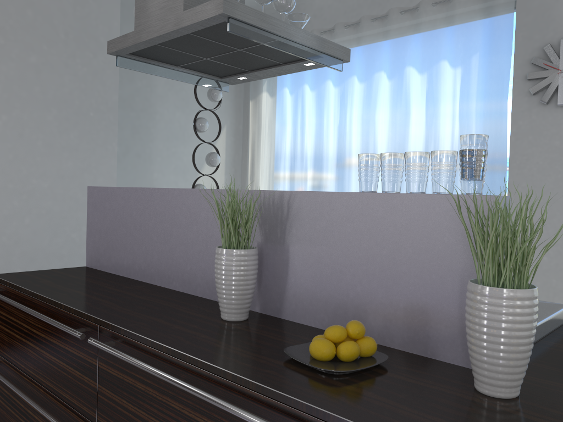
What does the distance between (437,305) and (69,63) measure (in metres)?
3.52

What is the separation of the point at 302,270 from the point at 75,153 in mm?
2869

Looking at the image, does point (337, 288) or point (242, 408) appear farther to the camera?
point (337, 288)

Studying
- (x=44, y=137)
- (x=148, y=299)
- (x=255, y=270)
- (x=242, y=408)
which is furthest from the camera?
(x=44, y=137)

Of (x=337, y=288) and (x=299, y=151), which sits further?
(x=299, y=151)

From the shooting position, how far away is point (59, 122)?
3753 mm

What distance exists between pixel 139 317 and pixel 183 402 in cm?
44

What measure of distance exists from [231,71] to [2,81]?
1.72 metres

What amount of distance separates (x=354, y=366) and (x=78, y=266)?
10.7ft

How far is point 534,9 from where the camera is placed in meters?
3.80

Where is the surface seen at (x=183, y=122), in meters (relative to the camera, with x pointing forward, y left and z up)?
(5.62, 1.13, 1.02)

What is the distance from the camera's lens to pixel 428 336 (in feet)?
4.37

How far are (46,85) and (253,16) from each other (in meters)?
2.25

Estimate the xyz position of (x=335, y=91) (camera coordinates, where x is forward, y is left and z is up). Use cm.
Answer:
(514, -57, 126)

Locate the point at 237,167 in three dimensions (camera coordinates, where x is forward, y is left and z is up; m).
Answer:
(6.26, 0.56, 0.55)

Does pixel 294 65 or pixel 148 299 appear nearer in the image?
pixel 148 299

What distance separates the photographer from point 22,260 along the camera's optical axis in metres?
3.60

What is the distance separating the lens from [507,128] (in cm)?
402

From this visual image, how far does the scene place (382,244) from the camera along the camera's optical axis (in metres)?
1.43

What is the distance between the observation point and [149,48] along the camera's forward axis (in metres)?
2.58

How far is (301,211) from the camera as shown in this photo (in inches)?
64.6

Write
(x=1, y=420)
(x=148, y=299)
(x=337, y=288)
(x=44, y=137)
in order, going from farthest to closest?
1. (x=44, y=137)
2. (x=1, y=420)
3. (x=148, y=299)
4. (x=337, y=288)

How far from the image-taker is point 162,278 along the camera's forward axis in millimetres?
2202
